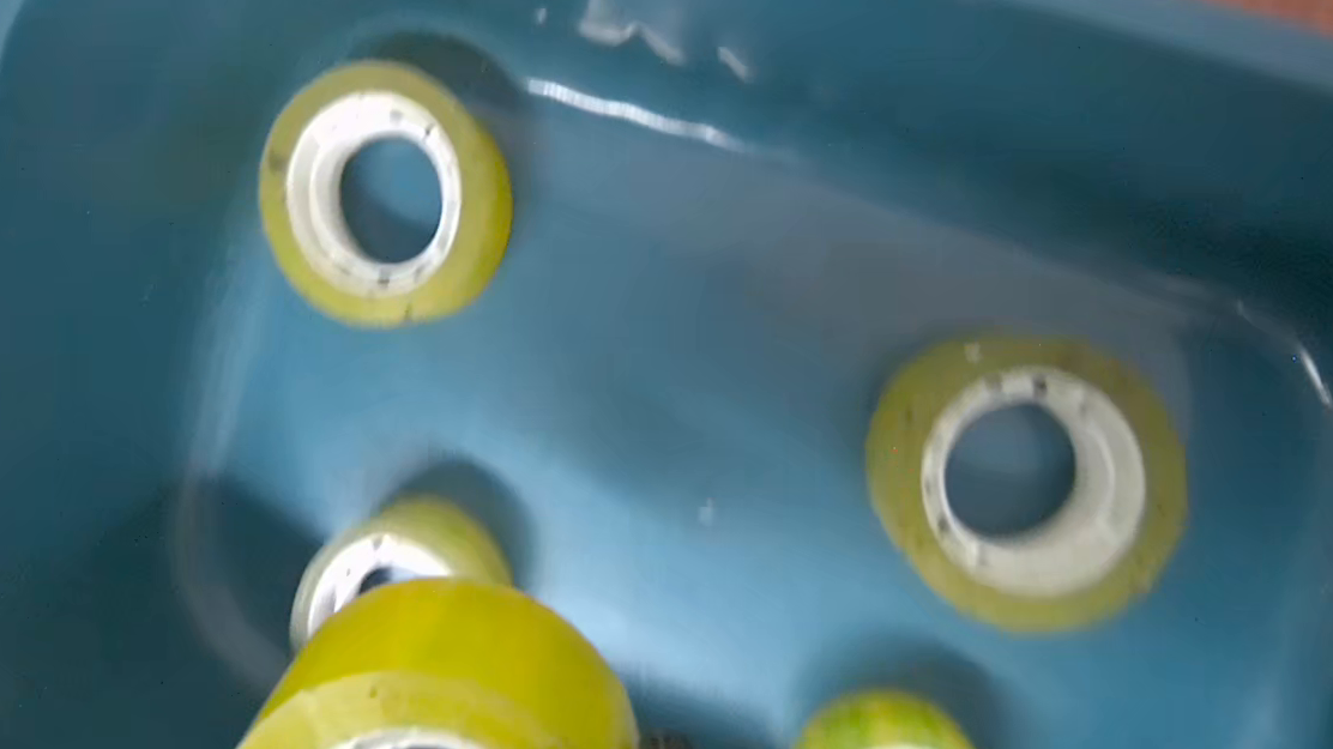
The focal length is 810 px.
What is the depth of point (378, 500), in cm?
17.4
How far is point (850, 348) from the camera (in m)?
0.157
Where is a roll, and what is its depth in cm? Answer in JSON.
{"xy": [354, 107], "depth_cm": 15.6}
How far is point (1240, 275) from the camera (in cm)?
14.2
